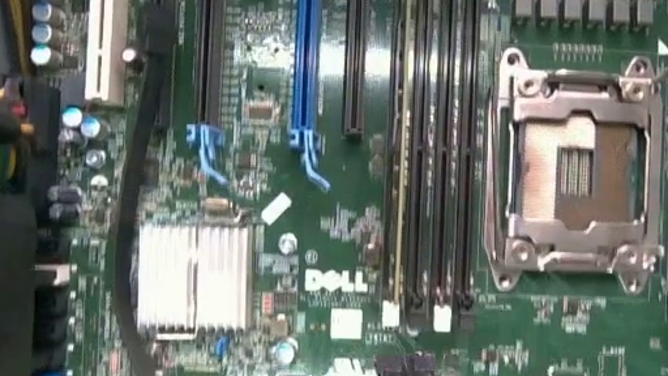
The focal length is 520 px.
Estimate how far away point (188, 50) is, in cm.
21.7
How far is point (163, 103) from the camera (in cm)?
21.3
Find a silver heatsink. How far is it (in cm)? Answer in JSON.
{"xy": [193, 276], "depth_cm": 21.1}
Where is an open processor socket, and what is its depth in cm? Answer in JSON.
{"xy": [576, 169], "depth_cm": 21.9}
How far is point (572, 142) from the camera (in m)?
0.218
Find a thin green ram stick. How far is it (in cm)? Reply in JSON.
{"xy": [399, 144], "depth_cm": 21.7}
